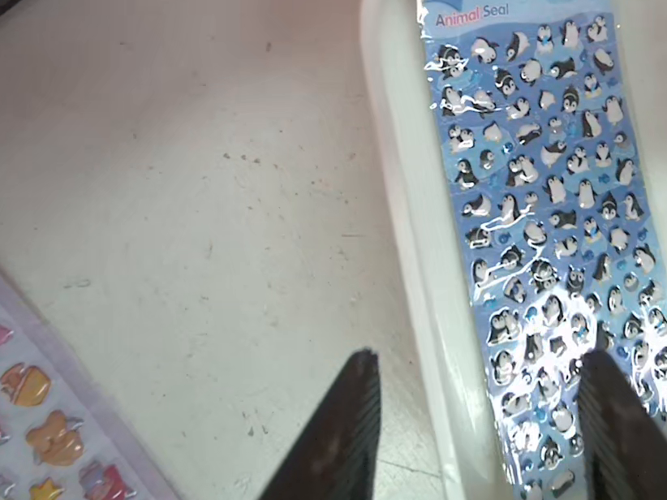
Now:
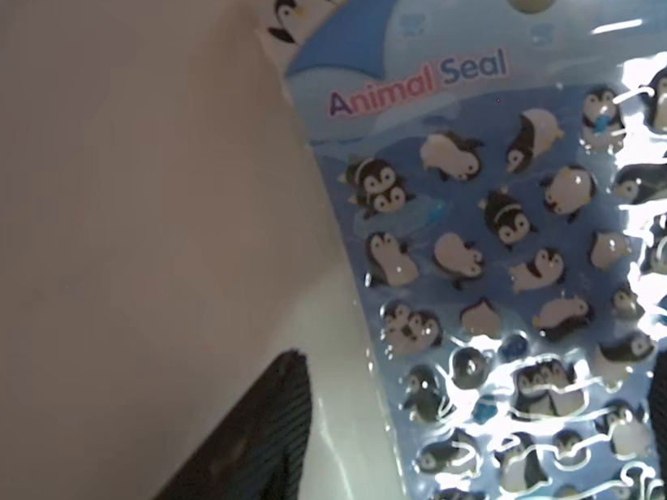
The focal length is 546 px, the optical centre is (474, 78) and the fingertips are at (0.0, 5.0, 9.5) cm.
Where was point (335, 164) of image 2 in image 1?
[434, 48]
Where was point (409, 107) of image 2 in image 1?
[469, 25]
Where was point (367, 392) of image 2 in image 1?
[437, 178]
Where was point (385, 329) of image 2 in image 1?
[449, 137]
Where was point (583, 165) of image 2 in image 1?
[537, 59]
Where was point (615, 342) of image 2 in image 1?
[551, 145]
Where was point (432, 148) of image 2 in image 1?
[477, 45]
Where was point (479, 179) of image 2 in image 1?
[495, 62]
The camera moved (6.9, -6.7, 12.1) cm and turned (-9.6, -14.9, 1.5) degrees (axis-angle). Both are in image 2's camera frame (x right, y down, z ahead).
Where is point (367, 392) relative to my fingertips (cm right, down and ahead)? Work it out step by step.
In image 1: (437, 178)
Lens distortion: small
Corrected for the turn = (437, 178) rotated by (9.6, 14.9, -1.5) degrees = (582, 85)
Parallax in y = 85 − 392 = -307 px
Pixels from centre = 85 − 78 = 7 px
Depth = (focal length × move down − pixels from centre × move ahead) ÷ parallax = (546 × (-6.7) − 7 × 12.1) ÷ (-307) = (-3658.2 − 84.7) ÷ (-307) = -3742.9 ÷ (-307) = 12.2 cm
Right of the camera ≈ -2.4 cm
Down from the camera ≈ 6.6 cm
From the fingertips = (right, down, depth) − fingertips = (-2.4, 6.6, 12.2) − (0.0, 5.0, 9.5) = (-2.4, 1.6, 2.7) cm
Between the fingers? no
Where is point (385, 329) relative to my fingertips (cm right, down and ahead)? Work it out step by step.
In image 1: (449, 137)
Lens distortion: small
Corrected for the turn = (449, 137) rotated by (9.6, 14.9, -1.5) degrees = (593, 44)
Parallax in y = 44 − 329 = -285 px
Pixels from centre = 44 − 78 = -34 px
Depth = (focal length × move down − pixels from centre × move ahead) ÷ parallax = (546 × (-6.7) − (-34) × 12.1) ÷ (-285) = (-3658.2 − (-411.4)) ÷ (-285) = -3246.8 ÷ (-285) = 11.4 cm
Right of the camera ≈ -1.9 cm
Down from the camera ≈ 4.9 cm
From the fingertips = (right, down, depth) − fingertips = (-1.9, 4.9, 11.4) − (0.0, 5.0, 9.5) = (-1.9, -0.1, 1.9) cm
Between the fingers? no
